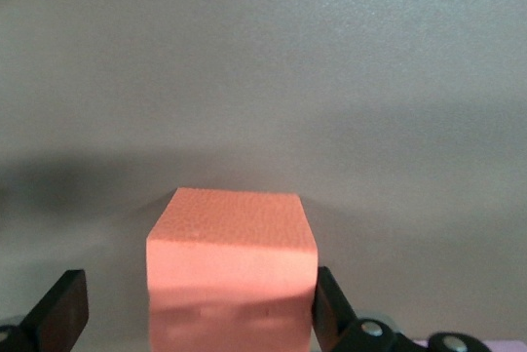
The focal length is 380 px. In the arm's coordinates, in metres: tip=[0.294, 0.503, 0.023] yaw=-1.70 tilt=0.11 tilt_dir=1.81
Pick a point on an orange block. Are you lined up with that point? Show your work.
Orange block: pixel (232, 255)
Spot straight below the gripper: (199, 272)
Offset right in the image ~ 0.017 m
Offset up in the image ~ 0.024 m
Image right, in the arm's axes = (cos(yaw), sin(yaw)) = (cos(-1.70), sin(-1.70)) = (-0.129, -0.992)
Image up, in the arm's axes = (-sin(yaw), cos(yaw)) = (0.992, -0.129)
Move = offset right * image right + offset up * image up = 0.017 * (-0.129, -0.992) + 0.024 * (0.992, -0.129) = (0.022, -0.020) m
Goal = tip + move = (0.294, 0.503) + (0.022, -0.020) = (0.316, 0.483) m
Distance to move = sqrt(0.022**2 + (-0.020)**2) = 0.030 m
Lined up (within 0.02 m)? 0.030 >= 0.02, so no
